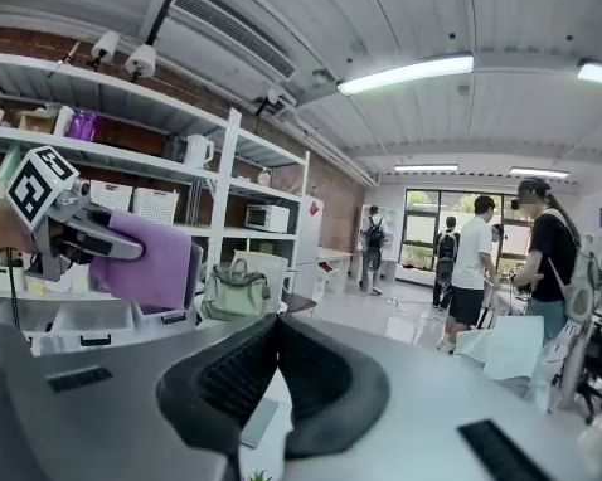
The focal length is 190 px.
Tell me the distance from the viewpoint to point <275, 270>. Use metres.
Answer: 1.44 m
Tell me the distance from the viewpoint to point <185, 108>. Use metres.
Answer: 0.94 m
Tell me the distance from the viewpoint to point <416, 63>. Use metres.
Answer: 1.00 m
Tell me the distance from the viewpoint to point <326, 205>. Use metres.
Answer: 3.73 m
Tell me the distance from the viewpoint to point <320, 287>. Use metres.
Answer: 2.95 m
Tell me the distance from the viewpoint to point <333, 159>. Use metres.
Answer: 3.35 m
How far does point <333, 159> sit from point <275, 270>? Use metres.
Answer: 2.70 m
